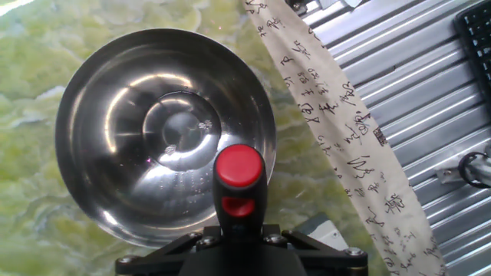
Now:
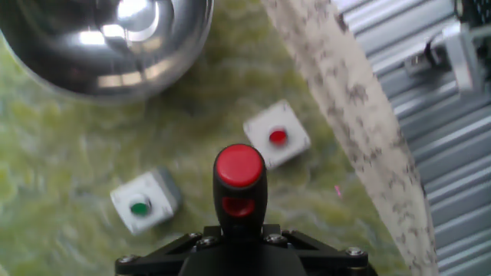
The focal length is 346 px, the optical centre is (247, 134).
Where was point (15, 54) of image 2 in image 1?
[79, 203]
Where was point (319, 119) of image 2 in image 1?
[359, 226]
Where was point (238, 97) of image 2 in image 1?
[281, 207]
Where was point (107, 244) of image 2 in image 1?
out of view
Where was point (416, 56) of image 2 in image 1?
[448, 170]
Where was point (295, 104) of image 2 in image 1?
[336, 214]
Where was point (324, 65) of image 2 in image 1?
[365, 181]
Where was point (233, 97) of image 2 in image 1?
[276, 207]
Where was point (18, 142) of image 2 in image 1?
[63, 256]
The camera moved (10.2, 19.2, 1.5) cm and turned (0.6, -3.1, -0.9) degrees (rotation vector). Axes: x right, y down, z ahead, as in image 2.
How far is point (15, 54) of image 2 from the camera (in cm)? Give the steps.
Match in image 1: (79, 203)
Lens distortion: small
Corrected for the turn = (79, 203) rotated by (-0.6, 3.1, 0.9) degrees = (100, 203)
Disparity in y = 203 - 54 = 149 px
Pixels from centre = 203 - 134 = 69 px
Depth = (focal length * move down - pixels from centre * move ahead) / disparity = (346 * 19.2 - 69 * 1.5) / 149 = (6643.2 - 103.5) / 149 = 6539.7 / 149 = 43.9 cm
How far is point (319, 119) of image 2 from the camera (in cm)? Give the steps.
Match in image 1: (359, 226)
Lens distortion: small
Corrected for the turn = (359, 226) rotated by (-0.6, 3.1, 0.9) degrees = (379, 234)
Disparity in y = 234 - 119 = 115 px
Pixels from centre = 234 - 134 = 100 px
Depth = (focal length * move down - pixels from centre * move ahead) / disparity = (346 * 19.2 - 100 * 1.5) / 115 = (6643.2 - 150) / 115 = 6493.2 / 115 = 56.5 cm
